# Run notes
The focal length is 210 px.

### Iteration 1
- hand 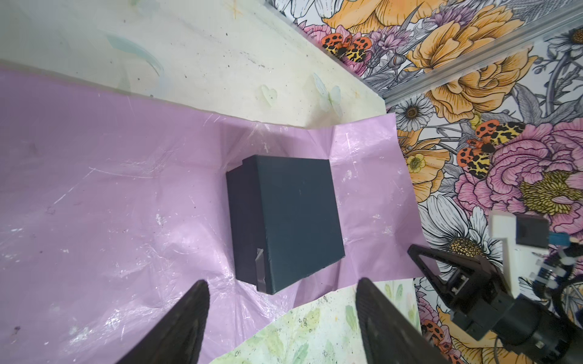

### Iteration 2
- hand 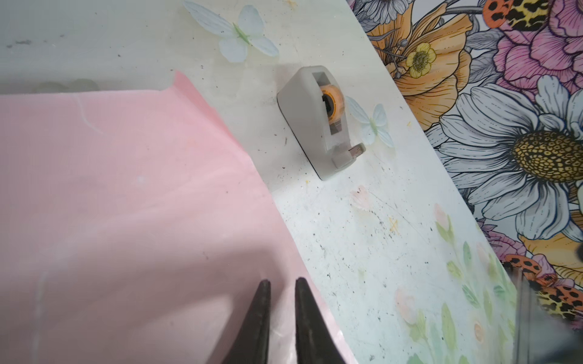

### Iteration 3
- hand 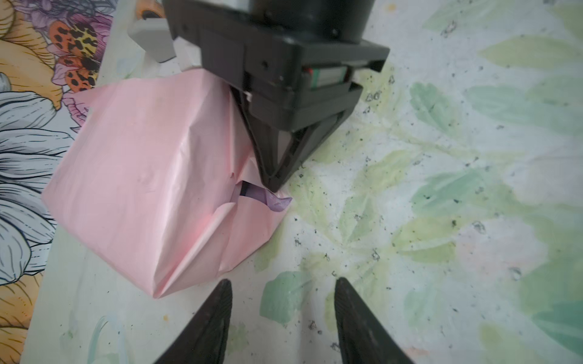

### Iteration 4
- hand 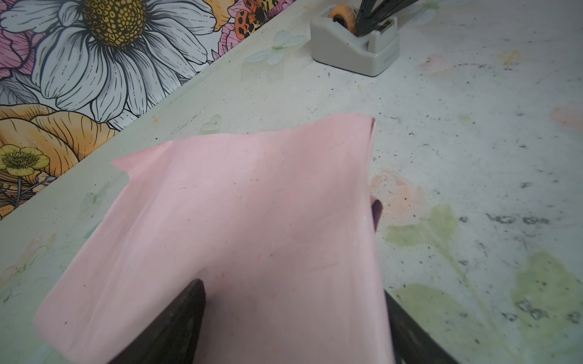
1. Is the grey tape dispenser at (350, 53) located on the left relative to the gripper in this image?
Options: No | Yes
No
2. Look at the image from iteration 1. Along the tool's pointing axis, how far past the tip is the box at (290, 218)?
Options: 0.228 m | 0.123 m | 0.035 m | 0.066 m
0.123 m
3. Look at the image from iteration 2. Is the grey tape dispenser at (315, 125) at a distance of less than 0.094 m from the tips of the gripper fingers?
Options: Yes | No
No
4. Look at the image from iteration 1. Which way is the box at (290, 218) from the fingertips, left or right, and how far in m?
Right 0.009 m.
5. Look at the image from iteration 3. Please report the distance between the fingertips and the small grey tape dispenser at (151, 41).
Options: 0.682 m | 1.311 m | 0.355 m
0.355 m
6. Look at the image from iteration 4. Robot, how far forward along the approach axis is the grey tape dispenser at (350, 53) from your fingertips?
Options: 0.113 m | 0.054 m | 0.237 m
0.237 m
